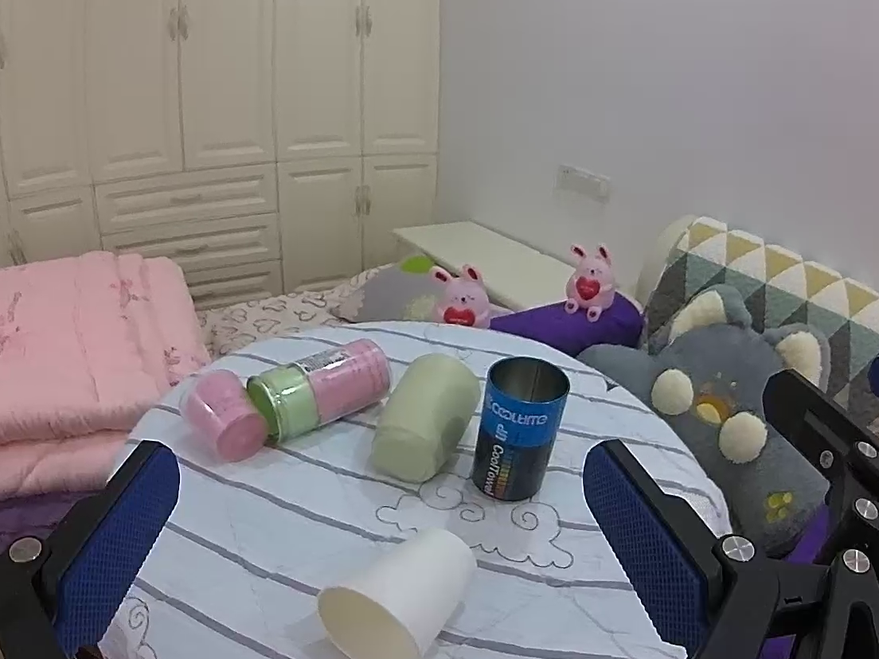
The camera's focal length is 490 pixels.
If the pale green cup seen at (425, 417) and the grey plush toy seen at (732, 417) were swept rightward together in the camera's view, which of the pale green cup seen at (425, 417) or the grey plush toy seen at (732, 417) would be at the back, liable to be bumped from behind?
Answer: the pale green cup
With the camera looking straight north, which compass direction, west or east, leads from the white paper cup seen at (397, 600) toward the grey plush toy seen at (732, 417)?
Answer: east
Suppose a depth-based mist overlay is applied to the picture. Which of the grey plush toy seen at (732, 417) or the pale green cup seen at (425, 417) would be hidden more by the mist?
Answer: the grey plush toy
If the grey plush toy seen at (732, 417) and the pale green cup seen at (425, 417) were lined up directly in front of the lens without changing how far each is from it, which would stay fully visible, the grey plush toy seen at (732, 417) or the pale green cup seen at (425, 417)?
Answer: the pale green cup
